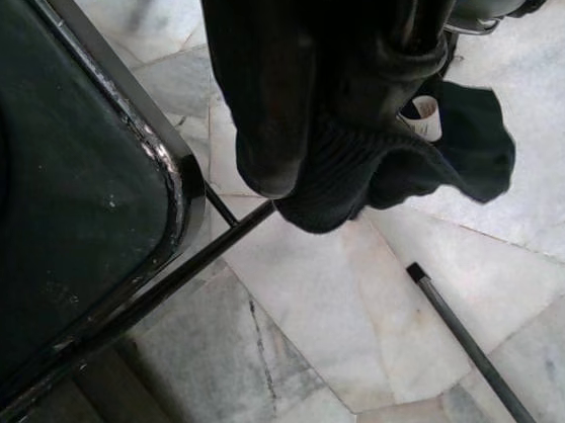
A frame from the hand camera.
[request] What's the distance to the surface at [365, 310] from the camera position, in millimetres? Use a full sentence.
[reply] Along the camera's viewing axis, the surface at [365, 310] is 672mm out.
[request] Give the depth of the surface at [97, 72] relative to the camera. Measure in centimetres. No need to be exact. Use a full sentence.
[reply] Seen from the camera, the surface at [97, 72] lies at a depth of 29cm.
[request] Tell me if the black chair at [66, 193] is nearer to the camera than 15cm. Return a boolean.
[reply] False
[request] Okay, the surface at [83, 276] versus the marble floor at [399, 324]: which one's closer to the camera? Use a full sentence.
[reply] Weighing the surface at [83, 276] against the marble floor at [399, 324] for camera distance, the nearer is the surface at [83, 276].
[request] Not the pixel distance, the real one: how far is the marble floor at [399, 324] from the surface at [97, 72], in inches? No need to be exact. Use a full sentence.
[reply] The straight-line distance between the marble floor at [399, 324] and the surface at [97, 72] is 23in.
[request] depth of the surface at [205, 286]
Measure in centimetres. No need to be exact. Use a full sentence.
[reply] From the lens, the surface at [205, 286] is about 72cm away.
